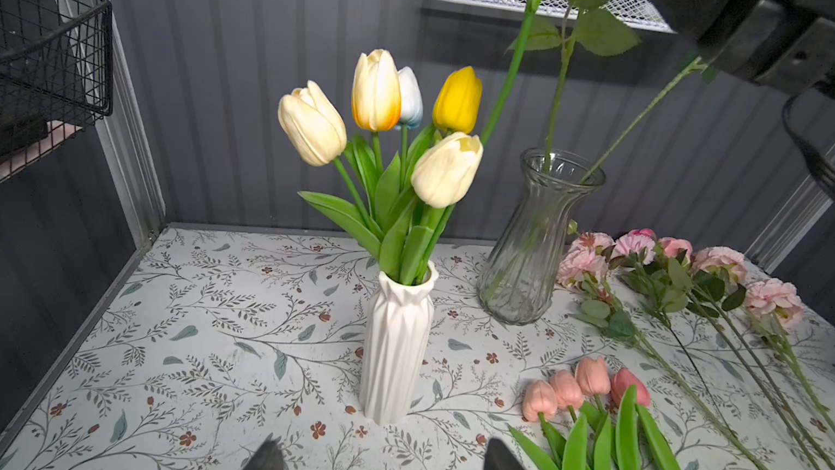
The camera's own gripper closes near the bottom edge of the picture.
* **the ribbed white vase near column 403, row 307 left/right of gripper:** right
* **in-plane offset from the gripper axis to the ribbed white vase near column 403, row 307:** right 2.0 cm and down 9.1 cm
